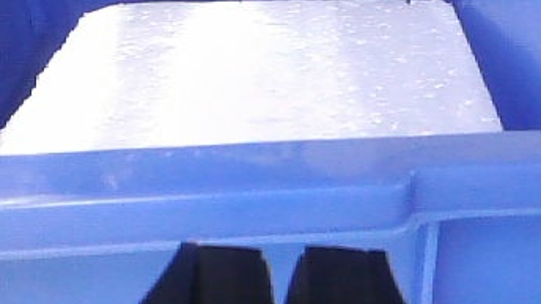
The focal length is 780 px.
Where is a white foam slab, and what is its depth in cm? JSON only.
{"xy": [260, 77], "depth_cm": 42.4}
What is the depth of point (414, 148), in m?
0.186
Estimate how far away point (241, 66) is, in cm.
43.7
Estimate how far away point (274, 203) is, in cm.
17.4
